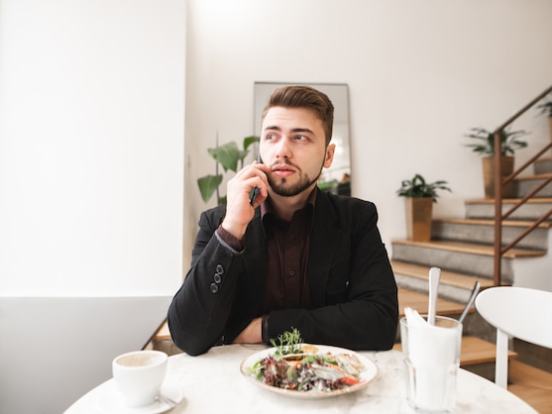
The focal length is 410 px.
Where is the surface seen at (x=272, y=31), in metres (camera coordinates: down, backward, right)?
(-1.66, -3.84, -0.04)

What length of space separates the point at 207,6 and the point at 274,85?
0.91 meters

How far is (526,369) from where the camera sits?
8.09 feet

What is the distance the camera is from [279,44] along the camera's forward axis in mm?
3853

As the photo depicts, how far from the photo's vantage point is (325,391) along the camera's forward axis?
0.71 m

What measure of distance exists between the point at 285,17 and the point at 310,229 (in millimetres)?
3067

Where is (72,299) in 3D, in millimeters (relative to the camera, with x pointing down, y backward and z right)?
(557, -2470, -1220)

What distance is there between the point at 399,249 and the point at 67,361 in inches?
124

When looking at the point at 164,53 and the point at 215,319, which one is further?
the point at 164,53

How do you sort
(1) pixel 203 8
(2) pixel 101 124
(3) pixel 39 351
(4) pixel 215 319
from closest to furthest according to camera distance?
(4) pixel 215 319, (3) pixel 39 351, (2) pixel 101 124, (1) pixel 203 8

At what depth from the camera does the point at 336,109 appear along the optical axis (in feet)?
12.8

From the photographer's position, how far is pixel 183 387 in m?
0.80

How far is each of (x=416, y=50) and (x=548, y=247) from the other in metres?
2.25

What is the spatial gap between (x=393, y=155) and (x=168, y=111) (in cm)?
238

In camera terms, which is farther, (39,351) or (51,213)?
(51,213)

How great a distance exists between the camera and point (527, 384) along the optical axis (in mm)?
2262

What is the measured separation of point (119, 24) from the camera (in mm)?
2500

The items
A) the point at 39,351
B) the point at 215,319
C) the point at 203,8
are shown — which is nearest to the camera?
the point at 215,319

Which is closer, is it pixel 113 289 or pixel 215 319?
pixel 215 319

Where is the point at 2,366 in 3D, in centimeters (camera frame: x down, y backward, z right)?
(56, -143, -95)

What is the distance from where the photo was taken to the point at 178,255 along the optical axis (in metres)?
2.55

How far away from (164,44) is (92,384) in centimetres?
199

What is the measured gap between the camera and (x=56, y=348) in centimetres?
165
